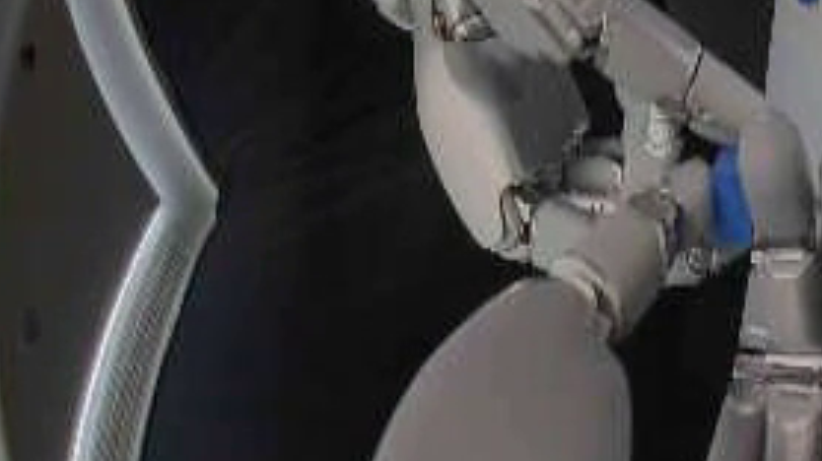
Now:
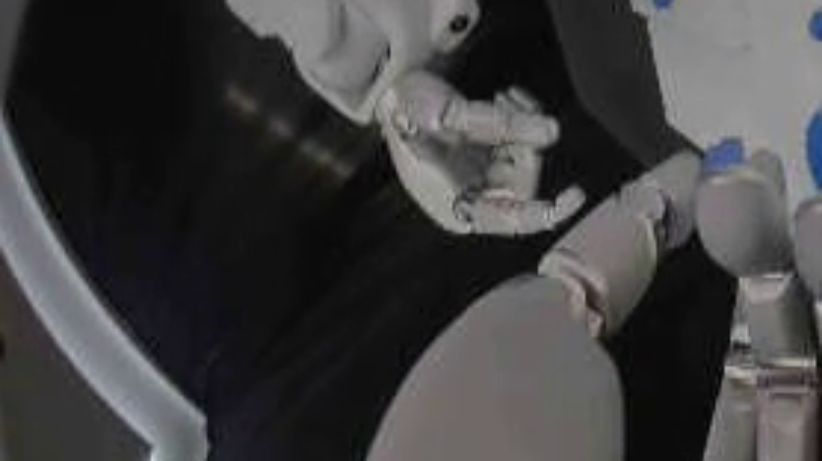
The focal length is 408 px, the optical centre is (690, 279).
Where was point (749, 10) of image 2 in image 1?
out of view
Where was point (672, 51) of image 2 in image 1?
[797, 49]
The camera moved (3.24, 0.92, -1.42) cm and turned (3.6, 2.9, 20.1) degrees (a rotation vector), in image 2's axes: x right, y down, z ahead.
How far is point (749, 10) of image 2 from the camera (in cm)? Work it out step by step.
Same point in image 1: out of view, so can't triangulate
Depth by eye ≈ 23.1 cm
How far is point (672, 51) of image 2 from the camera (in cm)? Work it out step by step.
Same point in image 1: (797, 49)
Lens distortion: too large to triangulate
Depth by eye ≈ 32.4 cm
